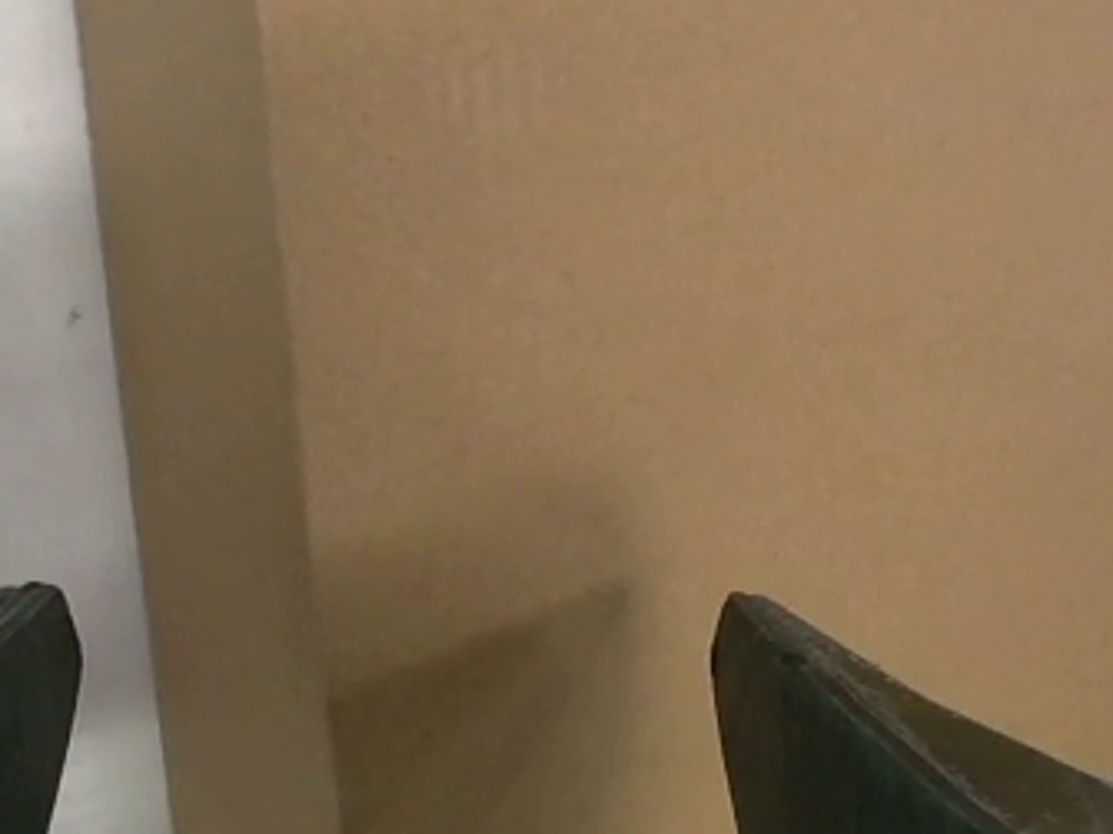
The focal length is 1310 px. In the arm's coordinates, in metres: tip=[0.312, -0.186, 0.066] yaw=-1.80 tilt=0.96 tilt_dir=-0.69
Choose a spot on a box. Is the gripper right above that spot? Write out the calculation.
Box: at (682, 157)
Where the gripper would land: (381, 606)
Offset right in the image ≈ 0.044 m
Offset up in the image ≈ 0.054 m
Image right, in the arm's axes = (cos(yaw), sin(yaw)) = (cos(-1.80), sin(-1.80)) = (-0.227, -0.974)
Image up, in the arm's axes = (-sin(yaw), cos(yaw)) = (0.974, -0.227)
Move = offset right * image right + offset up * image up = 0.044 * (-0.227, -0.974) + 0.054 * (0.974, -0.227) = (0.043, -0.055) m
Goal = tip + move = (0.312, -0.186) + (0.043, -0.055) = (0.355, -0.241) m
Distance to move = sqrt(0.043^2 + (-0.055)^2) = 0.070 m
Lined up (within 0.02 m)? 0.070 >= 0.02, so no
